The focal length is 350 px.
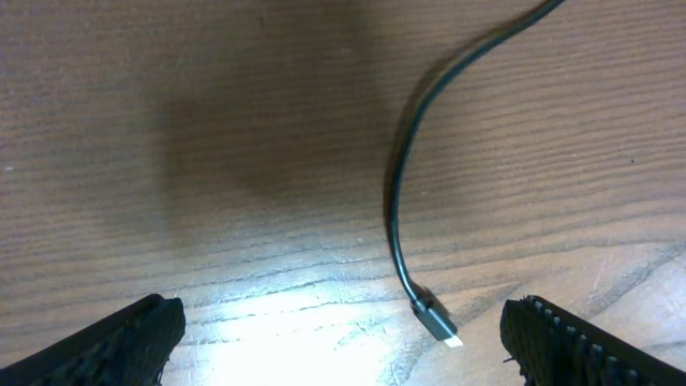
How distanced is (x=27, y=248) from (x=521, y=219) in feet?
0.734

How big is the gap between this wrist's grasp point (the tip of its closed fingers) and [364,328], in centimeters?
7.9

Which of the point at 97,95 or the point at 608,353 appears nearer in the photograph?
the point at 608,353

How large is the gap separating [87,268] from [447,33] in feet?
0.629

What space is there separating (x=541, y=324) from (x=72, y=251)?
171 mm

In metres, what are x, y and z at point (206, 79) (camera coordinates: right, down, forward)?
(-0.059, -0.049, 0.148)

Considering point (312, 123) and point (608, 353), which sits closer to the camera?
point (608, 353)

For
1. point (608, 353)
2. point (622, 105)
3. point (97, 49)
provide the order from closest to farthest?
point (608, 353) < point (97, 49) < point (622, 105)

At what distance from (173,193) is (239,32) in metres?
0.075

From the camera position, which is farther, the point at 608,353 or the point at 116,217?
the point at 116,217

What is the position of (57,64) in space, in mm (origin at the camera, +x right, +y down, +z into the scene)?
(-115, -51, 137)

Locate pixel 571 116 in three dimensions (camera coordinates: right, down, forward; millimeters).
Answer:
(119, -41, 182)

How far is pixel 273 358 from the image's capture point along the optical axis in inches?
6.31

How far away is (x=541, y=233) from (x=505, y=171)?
40 mm

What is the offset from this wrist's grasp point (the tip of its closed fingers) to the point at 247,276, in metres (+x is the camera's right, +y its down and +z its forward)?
(-0.043, 0.003, 0.061)

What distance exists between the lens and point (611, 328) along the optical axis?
0.639 ft

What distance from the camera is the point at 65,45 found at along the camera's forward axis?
5.40 inches

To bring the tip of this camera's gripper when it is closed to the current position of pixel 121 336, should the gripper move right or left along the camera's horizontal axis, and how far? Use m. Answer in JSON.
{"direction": "left", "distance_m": 0.047}

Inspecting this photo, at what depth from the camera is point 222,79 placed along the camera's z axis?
0.149 metres

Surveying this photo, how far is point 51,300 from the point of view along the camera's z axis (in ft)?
0.466

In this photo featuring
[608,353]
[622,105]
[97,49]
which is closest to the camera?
[608,353]

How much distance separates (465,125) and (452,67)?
0.029m

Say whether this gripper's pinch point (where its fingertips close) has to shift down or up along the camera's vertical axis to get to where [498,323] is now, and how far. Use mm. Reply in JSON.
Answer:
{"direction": "down", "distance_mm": 34}

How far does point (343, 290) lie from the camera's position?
16.4 cm

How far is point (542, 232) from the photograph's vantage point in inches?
7.18

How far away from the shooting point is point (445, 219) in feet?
0.564

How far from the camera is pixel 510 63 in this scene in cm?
17.3
